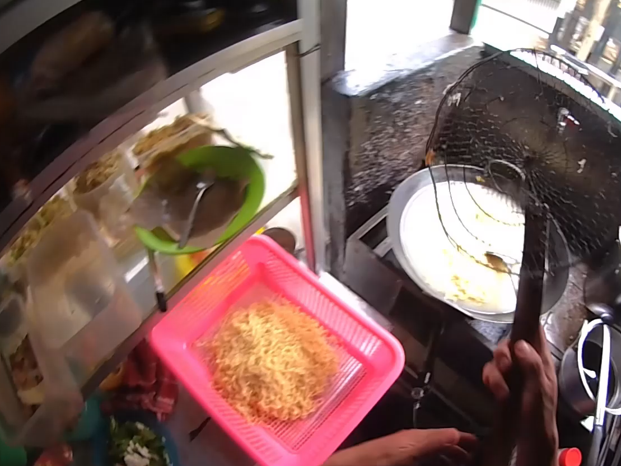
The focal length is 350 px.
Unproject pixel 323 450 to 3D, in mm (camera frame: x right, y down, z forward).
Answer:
(14, 335, 457)

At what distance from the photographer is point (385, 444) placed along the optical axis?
315 millimetres

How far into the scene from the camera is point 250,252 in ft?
2.34

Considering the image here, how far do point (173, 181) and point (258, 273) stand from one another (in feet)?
0.91

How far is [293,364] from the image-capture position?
1.907ft

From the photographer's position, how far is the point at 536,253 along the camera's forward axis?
0.34m

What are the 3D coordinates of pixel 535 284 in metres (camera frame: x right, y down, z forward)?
(0.252, 0.052, 0.325)

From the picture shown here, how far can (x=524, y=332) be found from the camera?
0.32 m

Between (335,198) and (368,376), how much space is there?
441 millimetres

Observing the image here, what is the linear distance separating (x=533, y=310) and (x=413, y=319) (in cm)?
55.2

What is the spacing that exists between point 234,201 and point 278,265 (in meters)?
0.19

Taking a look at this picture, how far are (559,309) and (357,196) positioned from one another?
1.974ft

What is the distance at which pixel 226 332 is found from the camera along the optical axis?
638mm

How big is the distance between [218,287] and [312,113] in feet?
1.31

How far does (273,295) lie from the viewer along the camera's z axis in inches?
28.04

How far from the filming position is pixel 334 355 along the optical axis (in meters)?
0.62

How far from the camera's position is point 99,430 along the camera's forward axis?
534 millimetres

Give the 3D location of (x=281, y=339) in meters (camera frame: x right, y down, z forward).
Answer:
(-0.055, 0.191, 0.602)
